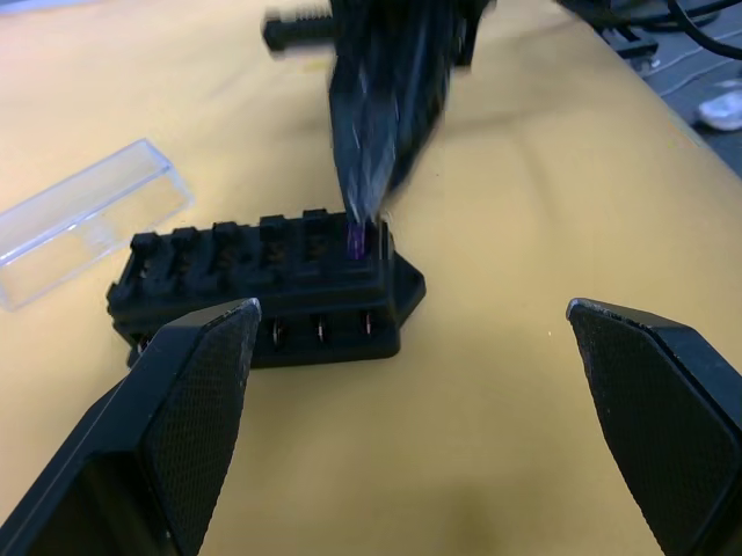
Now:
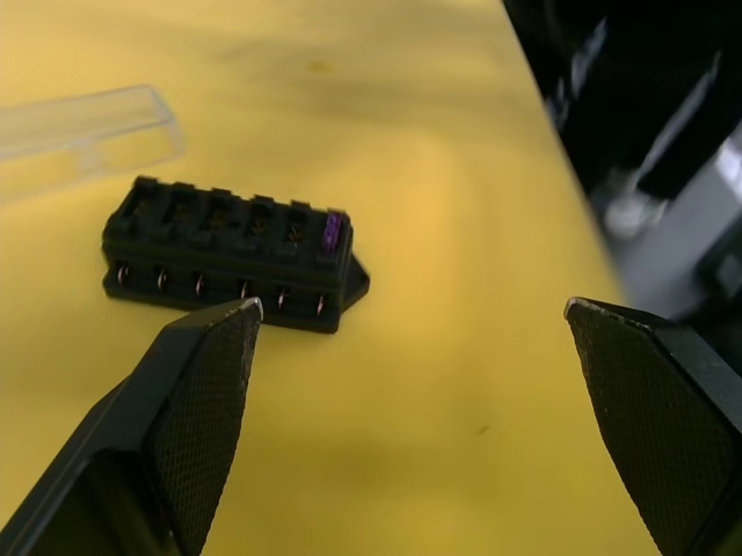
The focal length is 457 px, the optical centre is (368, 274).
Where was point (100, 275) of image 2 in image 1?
[123, 356]
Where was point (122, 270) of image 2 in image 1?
[141, 344]
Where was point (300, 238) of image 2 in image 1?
[324, 252]
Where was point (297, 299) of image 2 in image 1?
[339, 326]
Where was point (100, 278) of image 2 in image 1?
[124, 359]
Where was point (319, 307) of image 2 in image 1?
[368, 328]
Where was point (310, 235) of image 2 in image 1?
[333, 246]
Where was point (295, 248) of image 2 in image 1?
[318, 266]
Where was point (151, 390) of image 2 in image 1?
on the gripper
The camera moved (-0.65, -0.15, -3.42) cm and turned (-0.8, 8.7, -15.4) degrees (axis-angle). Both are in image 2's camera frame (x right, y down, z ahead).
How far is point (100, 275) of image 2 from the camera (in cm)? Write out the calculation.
In image 1: (123, 356)
Lens distortion: small
With the camera's turn undone = (123, 356) rotated by (0.8, -8.7, 15.4) degrees = (12, 273)
Parallax in x = 12 - 100 = -88 px
Pixels from centre = 12 - 368 = -356 px
Depth = (focal length * move right - pixels from centre * move ahead) / parallax = (457 * (-0.65) - (-356) * (-3.42)) / (-88) = (-297.05 - 1217.52) / (-88) = -1514.57 / (-88) = 17.2 cm
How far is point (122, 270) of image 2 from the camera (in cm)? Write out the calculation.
In image 1: (141, 344)
Lens distortion: small
With the camera's turn undone = (141, 344) rotated by (0.8, -8.7, 15.4) degrees = (37, 265)
Parallax in x = 37 - 122 = -85 px
Pixels from centre = 37 - 368 = -331 px
Depth = (focal length * move right - pixels from centre * move ahead) / parallax = (457 * (-0.65) - (-331) * (-3.42)) / (-85) = (-297.05 - 1132.02) / (-85) = -1429.07 / (-85) = 16.8 cm
